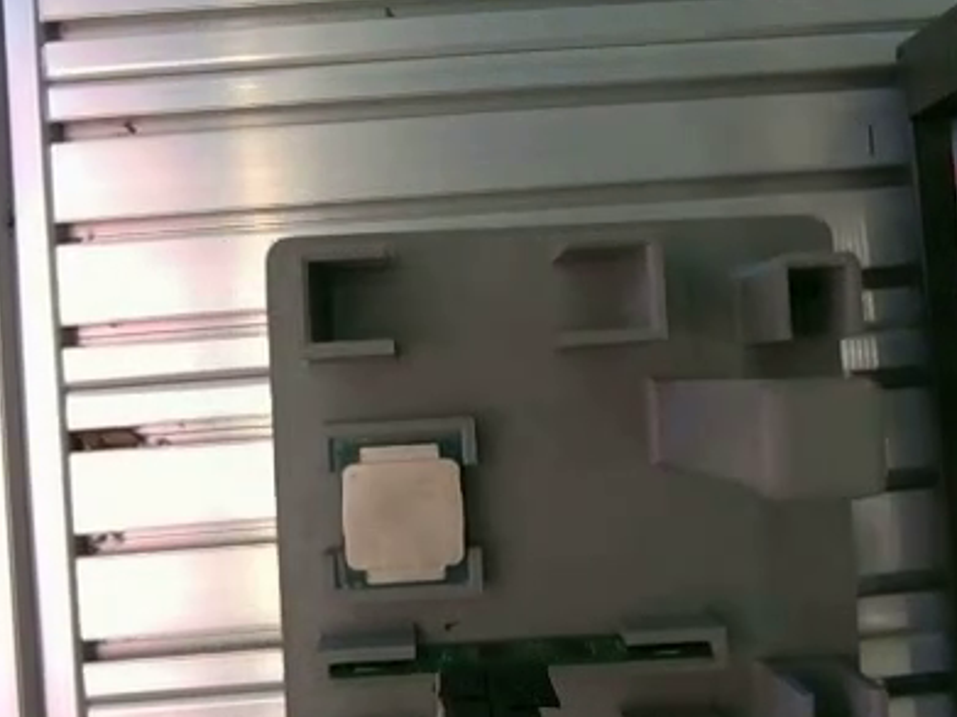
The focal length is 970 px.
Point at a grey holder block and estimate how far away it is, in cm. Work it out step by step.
Position in the image: (791, 436)
Endpoints: (767, 380), (767, 497)
Size in pixels = 497 − 380 = 117 px
Actual size ≈ 2.8 cm
Depth = focal length × actual size / size in pixels = 970 × 2.8 / 117 = 23.2 cm
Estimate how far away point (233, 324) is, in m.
0.372
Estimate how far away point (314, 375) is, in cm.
36.4
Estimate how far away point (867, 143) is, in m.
0.379
